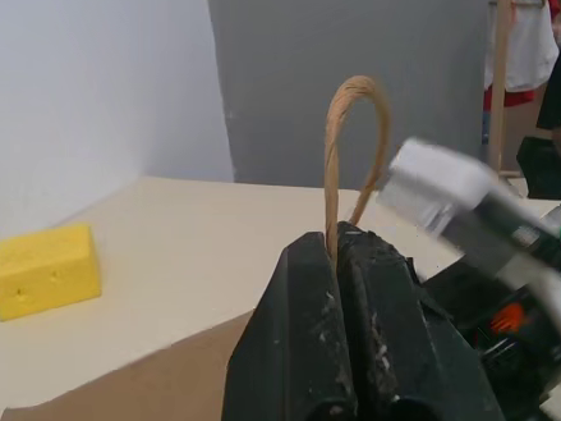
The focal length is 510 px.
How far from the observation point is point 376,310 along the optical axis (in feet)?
0.215

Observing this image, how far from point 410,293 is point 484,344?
13.4cm

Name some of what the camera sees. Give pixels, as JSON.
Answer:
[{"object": "tan cord handle", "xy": [352, 142]}]

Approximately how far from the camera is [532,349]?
0.590 feet

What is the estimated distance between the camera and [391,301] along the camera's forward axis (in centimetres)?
6.7

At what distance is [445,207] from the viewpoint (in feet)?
0.530

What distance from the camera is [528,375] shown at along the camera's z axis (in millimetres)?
183

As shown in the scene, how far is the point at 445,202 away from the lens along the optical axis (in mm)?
160

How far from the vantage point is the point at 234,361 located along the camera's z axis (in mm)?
69

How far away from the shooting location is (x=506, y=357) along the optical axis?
182 mm

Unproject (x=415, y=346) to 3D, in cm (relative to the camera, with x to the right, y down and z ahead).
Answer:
(1.7, 1.7, 6.1)

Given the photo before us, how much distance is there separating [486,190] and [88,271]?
0.423m

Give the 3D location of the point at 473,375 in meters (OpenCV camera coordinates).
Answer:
(0.024, 0.020, 0.061)

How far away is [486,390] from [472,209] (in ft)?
0.357

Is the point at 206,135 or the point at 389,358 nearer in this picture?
the point at 389,358

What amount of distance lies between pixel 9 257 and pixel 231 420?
51.2 centimetres
